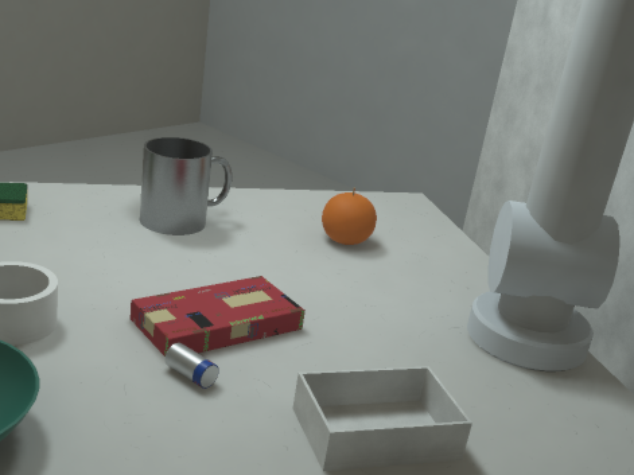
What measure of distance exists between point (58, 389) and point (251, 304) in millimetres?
238

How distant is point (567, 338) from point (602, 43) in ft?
1.035

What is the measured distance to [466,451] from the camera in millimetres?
788

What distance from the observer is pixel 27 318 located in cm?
83.0

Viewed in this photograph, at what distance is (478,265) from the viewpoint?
3.890ft

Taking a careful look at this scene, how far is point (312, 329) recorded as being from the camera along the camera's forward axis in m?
0.955

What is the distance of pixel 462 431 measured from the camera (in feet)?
2.492

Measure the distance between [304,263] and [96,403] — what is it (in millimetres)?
409

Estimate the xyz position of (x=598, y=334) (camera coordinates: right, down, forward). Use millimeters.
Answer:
(368, 128, 1141)

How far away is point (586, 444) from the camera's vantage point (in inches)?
32.59

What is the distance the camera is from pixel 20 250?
1026 millimetres

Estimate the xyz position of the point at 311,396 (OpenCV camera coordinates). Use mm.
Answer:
(-5, 142, 759)

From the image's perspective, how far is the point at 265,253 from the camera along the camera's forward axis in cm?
112.2
